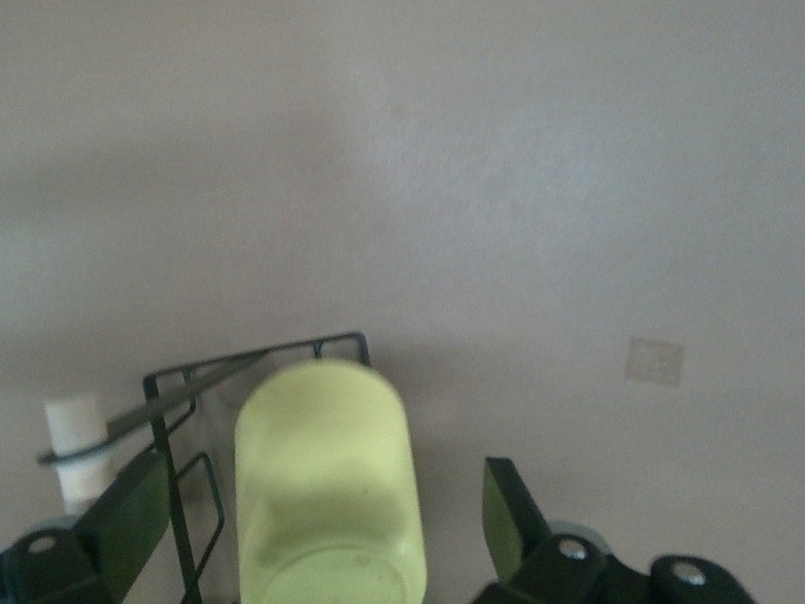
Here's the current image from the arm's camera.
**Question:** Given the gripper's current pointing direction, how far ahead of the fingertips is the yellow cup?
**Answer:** 0.2 inches

